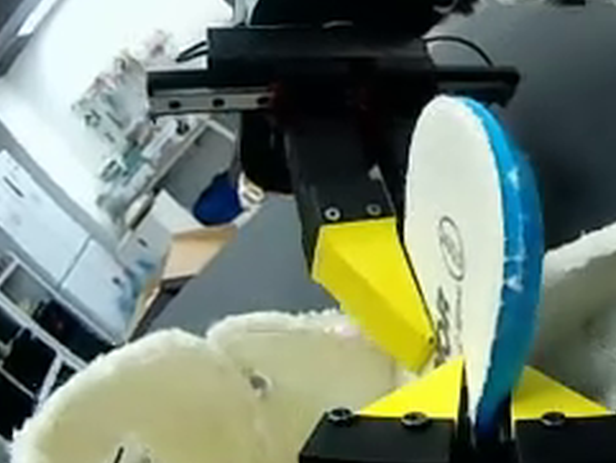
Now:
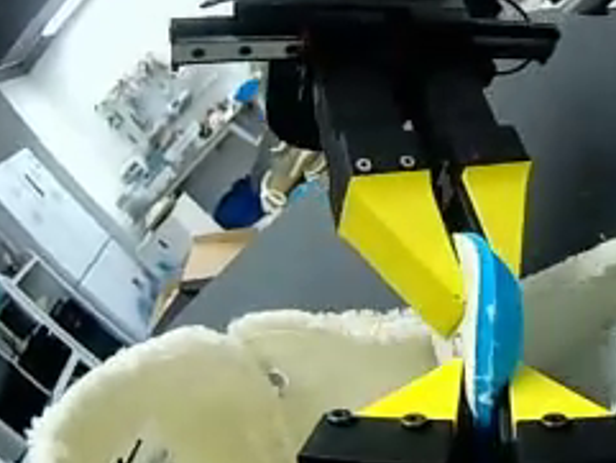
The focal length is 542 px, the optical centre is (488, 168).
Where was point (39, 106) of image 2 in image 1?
[17, 107]
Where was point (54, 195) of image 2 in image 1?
[33, 196]
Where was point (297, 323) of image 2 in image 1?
[278, 325]
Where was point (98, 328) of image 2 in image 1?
[81, 329]
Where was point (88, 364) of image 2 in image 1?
[72, 367]
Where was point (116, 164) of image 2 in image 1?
[94, 163]
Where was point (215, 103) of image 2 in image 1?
hidden
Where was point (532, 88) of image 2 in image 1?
hidden
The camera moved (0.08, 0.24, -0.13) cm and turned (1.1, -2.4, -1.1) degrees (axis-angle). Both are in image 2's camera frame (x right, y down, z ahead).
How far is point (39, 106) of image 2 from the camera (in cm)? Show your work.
Same point in image 1: (17, 107)
Lens distortion: too large to triangulate
Depth ≈ 353.9 cm
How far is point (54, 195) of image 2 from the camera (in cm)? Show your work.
Same point in image 1: (33, 196)
Lens distortion: too large to triangulate
Depth ≈ 324.6 cm
